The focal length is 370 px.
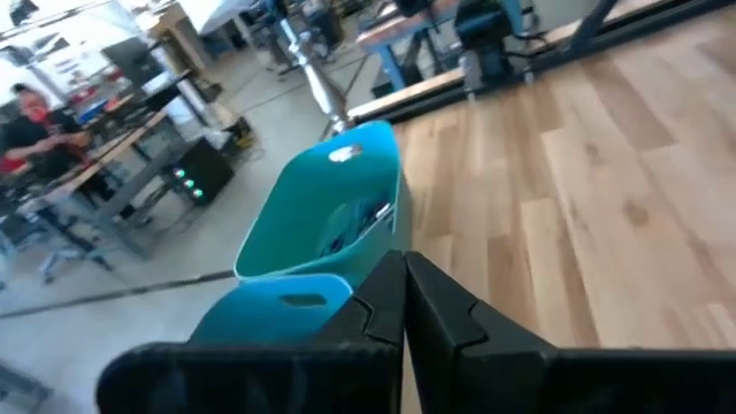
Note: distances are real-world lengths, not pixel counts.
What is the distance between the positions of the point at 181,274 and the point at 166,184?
4.256 ft

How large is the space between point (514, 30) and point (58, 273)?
16.984 ft

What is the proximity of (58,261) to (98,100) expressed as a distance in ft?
6.775

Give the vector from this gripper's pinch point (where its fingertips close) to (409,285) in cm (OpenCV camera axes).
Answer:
(-0.1, -0.2, -2.4)

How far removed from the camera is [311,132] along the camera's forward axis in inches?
153.67

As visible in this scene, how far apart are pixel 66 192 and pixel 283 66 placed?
13.748ft

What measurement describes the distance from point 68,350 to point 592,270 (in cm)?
349.1

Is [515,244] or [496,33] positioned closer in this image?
[515,244]

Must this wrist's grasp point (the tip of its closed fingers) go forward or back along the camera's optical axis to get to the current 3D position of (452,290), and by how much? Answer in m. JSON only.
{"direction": "back", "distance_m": 0.030}

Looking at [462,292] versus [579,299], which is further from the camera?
[579,299]

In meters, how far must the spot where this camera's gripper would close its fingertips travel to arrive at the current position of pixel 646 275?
0.323

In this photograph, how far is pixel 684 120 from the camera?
444 millimetres

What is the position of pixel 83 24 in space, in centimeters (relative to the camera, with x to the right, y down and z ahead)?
(-328.8, -212.2, 421.4)

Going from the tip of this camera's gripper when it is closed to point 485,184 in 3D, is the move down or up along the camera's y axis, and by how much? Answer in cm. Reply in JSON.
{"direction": "up", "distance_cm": 5.5}

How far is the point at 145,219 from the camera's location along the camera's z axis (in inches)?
140.34

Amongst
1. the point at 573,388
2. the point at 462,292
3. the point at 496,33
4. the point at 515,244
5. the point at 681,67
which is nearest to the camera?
the point at 573,388

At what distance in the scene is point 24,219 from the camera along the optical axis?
3404 millimetres

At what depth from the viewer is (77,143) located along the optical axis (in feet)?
10.360

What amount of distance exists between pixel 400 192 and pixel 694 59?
461mm

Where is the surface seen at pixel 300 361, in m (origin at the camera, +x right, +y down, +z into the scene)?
(-0.006, 0.014, 0.034)

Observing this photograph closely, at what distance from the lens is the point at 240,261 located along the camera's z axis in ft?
1.434

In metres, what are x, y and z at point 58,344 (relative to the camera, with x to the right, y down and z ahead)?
(-2.399, 1.030, 2.825)

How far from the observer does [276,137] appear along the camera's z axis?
432.7cm

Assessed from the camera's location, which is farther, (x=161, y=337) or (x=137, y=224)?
(x=137, y=224)

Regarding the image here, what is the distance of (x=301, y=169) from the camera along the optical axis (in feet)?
1.972

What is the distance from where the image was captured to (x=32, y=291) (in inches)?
157.31

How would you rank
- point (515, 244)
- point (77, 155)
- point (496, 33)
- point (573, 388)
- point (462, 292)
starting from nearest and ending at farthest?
point (573, 388)
point (462, 292)
point (515, 244)
point (496, 33)
point (77, 155)
